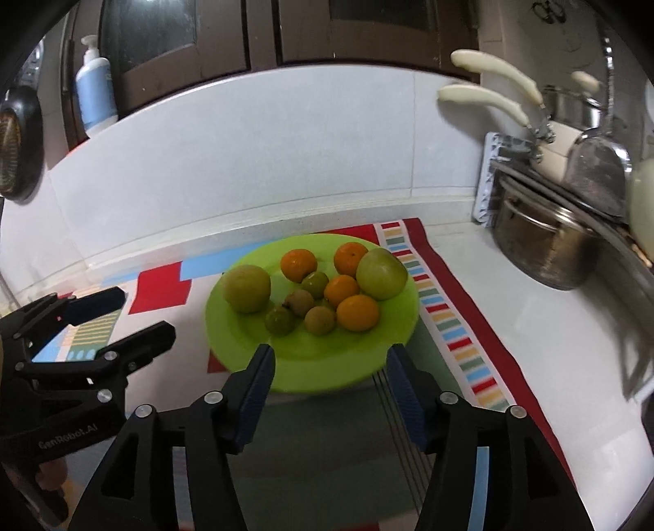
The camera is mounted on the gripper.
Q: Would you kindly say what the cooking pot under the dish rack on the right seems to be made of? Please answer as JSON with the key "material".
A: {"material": "metal"}
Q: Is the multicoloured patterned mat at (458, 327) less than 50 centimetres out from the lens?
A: yes
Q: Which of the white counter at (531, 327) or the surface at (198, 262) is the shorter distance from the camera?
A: white counter at (531, 327)
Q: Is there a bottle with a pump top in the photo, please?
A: Yes, there is.
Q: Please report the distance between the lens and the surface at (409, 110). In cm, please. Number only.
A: 27.6
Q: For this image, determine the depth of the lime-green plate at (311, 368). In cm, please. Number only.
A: 19.3
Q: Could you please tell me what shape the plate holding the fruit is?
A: The plate is round.
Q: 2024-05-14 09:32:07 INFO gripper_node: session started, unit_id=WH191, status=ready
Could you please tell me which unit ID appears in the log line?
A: The unit ID in the log line is WH191.
